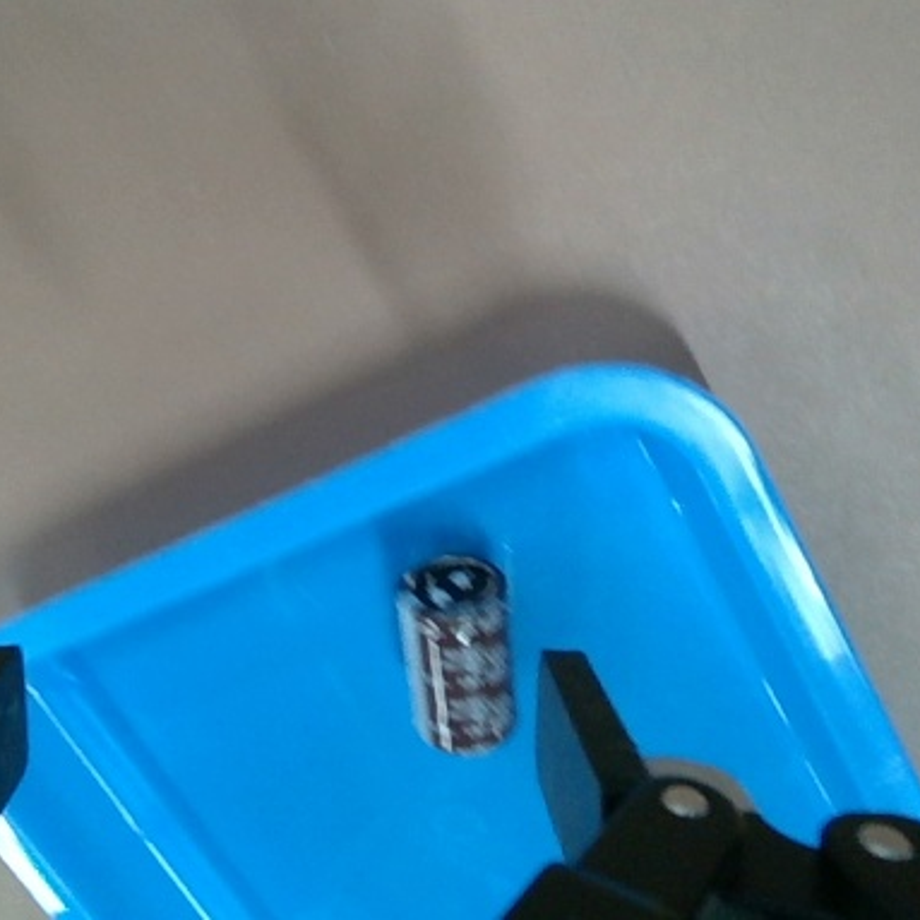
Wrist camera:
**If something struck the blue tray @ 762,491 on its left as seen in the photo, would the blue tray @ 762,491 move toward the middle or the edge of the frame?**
The edge.

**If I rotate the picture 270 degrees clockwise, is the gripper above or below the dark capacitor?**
Below.

